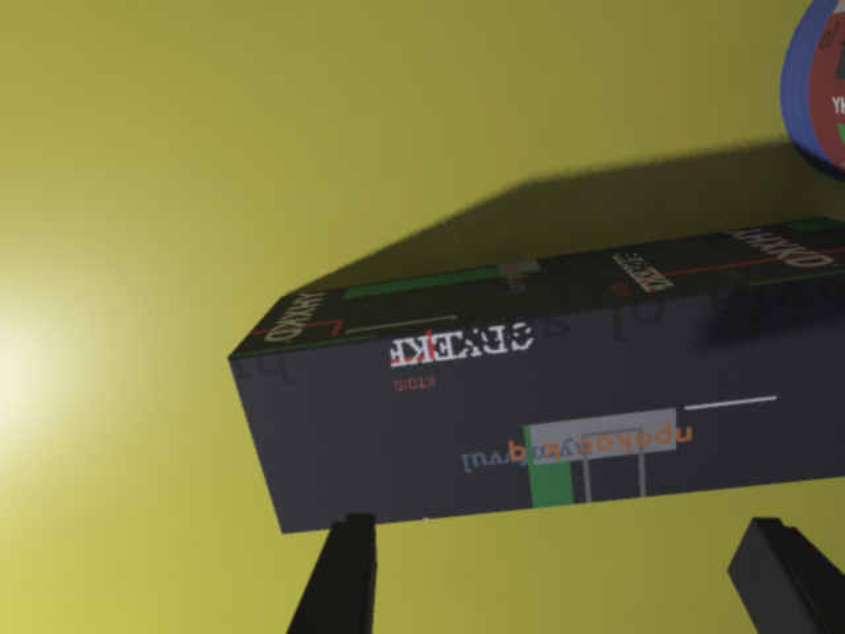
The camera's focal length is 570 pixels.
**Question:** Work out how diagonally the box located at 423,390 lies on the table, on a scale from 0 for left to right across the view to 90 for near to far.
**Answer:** 10 degrees.

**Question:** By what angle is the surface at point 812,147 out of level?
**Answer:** 90 degrees.

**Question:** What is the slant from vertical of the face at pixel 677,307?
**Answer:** 89 degrees.

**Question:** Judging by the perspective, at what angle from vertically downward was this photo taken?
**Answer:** 21 degrees.

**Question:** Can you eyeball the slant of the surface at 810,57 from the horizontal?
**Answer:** 89 degrees.

